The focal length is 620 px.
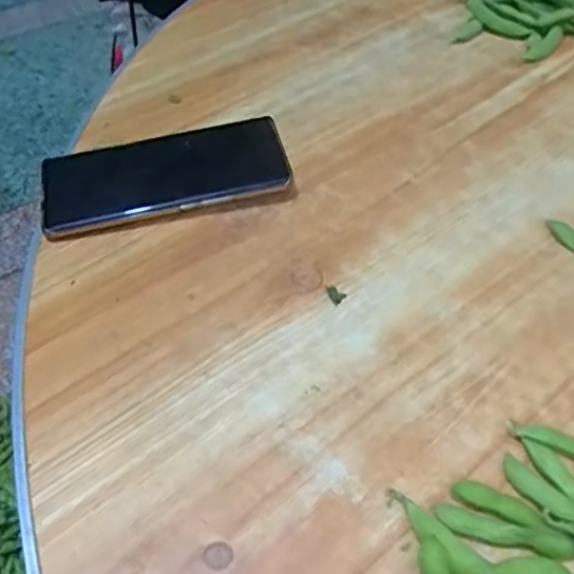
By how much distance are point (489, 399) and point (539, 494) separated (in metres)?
0.06

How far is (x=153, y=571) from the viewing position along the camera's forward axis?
0.27 metres

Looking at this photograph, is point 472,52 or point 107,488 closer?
point 107,488

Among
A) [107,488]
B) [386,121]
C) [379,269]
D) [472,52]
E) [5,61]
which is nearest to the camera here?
[107,488]

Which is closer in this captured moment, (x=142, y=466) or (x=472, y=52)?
(x=142, y=466)

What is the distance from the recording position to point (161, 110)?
0.47m

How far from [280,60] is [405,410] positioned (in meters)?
0.33

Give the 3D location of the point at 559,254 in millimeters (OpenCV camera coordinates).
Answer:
(169, -20, 382)

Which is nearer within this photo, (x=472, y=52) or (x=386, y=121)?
(x=386, y=121)

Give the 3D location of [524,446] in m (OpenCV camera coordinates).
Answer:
(0.117, 0.079, 0.302)

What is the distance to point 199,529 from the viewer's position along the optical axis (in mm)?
281

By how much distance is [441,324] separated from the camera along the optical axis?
35.2 centimetres

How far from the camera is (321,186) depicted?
0.42 m

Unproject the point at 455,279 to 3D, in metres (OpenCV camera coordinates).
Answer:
(0.101, -0.005, 0.372)

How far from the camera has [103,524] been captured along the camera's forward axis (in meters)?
0.28

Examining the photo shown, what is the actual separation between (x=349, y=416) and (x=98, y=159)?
0.25 m

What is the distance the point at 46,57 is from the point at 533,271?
1469 millimetres

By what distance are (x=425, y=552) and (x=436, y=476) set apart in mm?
41

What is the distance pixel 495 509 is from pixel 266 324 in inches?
6.01

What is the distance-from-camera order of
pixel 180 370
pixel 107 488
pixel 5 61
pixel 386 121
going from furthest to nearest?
pixel 5 61
pixel 386 121
pixel 180 370
pixel 107 488

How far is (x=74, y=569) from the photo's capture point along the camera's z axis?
0.27m

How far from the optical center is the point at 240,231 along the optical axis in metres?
0.40

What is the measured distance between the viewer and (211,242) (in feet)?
1.29
